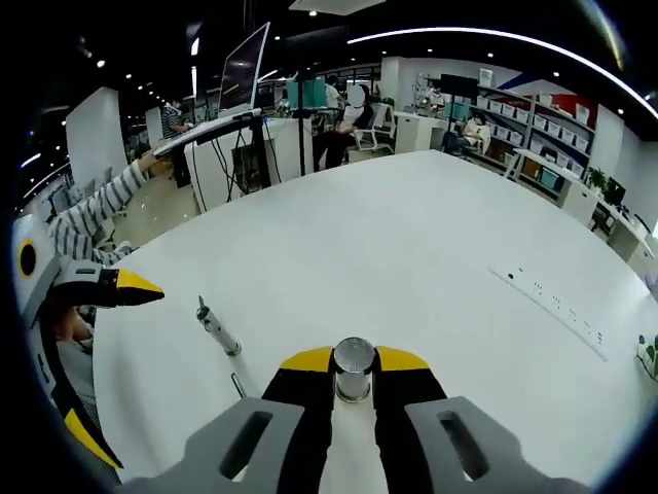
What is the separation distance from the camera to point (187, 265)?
26.8 cm

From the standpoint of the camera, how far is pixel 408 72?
371.7cm

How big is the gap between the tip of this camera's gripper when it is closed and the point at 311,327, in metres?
0.086

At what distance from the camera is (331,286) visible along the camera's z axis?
24.5 centimetres

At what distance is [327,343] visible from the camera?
0.625ft

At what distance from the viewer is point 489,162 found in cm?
329.7

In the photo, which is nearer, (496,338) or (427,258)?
(496,338)

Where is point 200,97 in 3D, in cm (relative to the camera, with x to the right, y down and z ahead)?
(-260.4, -286.4, 262.2)

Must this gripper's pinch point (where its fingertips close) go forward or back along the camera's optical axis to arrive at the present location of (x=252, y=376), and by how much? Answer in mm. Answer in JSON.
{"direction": "forward", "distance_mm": 34}

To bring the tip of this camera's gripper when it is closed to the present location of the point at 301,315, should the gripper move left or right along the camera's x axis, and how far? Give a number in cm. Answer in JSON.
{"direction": "left", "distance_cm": 4.5}

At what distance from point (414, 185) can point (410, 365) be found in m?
0.461

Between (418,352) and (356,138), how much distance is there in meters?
2.362

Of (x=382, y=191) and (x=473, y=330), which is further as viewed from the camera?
(x=382, y=191)

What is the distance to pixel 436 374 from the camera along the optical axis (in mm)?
160

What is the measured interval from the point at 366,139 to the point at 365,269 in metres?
2.356

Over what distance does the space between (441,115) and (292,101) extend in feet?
9.800

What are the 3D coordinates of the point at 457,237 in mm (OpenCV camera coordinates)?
(187, -24, 319)

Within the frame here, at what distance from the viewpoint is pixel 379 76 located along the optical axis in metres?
4.037

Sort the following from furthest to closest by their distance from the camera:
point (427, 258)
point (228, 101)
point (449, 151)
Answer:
point (449, 151)
point (228, 101)
point (427, 258)

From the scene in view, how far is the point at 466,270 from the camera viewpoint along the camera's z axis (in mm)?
261

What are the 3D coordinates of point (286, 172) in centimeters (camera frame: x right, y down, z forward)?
(-51.5, -74.2, 189.8)

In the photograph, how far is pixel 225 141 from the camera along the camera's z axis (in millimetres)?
1457

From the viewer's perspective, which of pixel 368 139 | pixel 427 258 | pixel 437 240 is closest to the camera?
pixel 427 258

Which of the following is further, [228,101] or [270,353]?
[228,101]

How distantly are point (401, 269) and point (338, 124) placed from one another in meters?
2.223

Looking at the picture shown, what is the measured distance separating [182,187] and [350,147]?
8.363ft

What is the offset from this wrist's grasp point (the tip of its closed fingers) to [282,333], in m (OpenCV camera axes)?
(-0.062, 0.018, 0.071)
